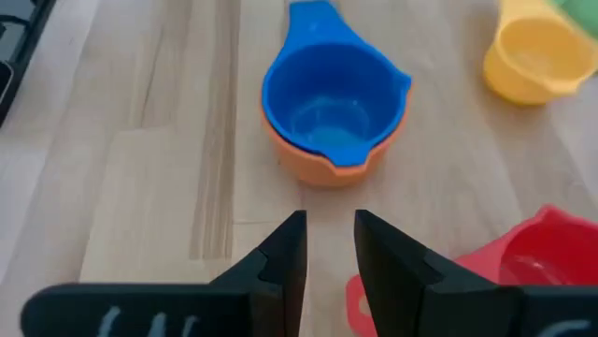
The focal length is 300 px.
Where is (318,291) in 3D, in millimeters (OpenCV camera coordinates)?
(10, 70, 175)

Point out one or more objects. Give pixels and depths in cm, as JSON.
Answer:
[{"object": "red cup", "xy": [523, 253], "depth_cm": 17.2}]

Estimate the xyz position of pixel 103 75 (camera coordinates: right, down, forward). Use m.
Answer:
(-0.166, -0.080, 0.252)

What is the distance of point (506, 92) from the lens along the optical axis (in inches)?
8.61

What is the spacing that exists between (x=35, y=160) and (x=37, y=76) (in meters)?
0.086

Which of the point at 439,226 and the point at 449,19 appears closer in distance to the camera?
the point at 439,226

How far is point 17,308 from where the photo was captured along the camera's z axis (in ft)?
0.580

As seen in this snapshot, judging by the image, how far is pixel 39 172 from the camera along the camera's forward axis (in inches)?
8.46

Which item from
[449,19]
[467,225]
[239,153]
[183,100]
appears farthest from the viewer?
[449,19]

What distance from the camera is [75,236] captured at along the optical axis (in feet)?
0.636

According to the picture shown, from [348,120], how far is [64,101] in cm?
22.7

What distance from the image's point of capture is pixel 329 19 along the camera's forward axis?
19.5 centimetres

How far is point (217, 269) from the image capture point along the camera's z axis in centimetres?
18.2

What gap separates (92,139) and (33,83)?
0.088 meters

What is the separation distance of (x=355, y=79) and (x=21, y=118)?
25.9cm

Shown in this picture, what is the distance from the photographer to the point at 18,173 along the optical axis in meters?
0.215

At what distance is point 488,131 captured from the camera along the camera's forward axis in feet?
0.708

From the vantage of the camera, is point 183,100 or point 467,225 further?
point 183,100
